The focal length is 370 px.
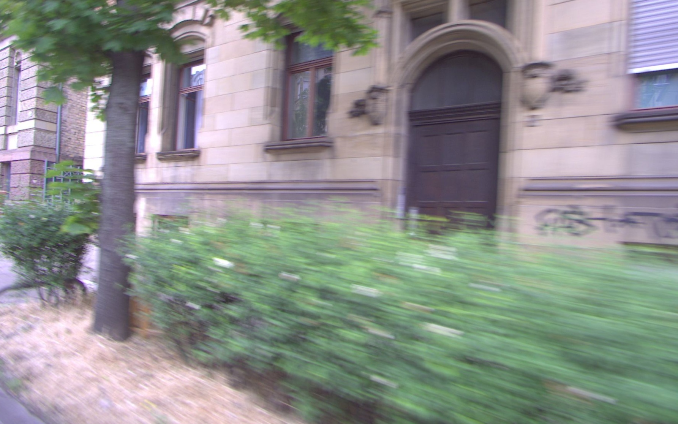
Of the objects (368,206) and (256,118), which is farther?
(256,118)

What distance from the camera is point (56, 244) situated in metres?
3.45

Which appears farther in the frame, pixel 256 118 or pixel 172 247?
pixel 256 118

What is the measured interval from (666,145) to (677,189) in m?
0.43

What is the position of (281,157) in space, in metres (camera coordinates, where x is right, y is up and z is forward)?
(-0.93, 0.85, 6.05)

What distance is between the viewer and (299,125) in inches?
265

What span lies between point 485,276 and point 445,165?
4.90ft

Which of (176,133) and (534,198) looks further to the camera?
(176,133)

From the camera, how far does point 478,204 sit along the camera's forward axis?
4.84 meters

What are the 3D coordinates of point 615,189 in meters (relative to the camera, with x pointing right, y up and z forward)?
(2.74, 0.21, 3.73)

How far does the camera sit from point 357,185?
5.32 metres

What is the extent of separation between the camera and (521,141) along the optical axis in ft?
14.0

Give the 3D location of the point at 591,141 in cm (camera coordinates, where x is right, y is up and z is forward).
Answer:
(262, 70, 393)

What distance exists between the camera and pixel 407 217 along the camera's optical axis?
527cm

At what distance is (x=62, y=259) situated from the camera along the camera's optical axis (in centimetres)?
383

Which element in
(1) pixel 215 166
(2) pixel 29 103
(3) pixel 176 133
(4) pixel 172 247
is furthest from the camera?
(2) pixel 29 103

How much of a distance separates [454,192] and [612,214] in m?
1.75

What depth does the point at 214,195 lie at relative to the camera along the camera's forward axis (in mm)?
6678

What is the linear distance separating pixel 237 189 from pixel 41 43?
3.88 m

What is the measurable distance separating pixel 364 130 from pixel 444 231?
1744 mm

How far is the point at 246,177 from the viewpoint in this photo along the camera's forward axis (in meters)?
6.44

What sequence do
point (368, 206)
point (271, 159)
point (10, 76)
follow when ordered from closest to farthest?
1. point (368, 206)
2. point (271, 159)
3. point (10, 76)

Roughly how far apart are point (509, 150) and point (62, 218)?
478 centimetres
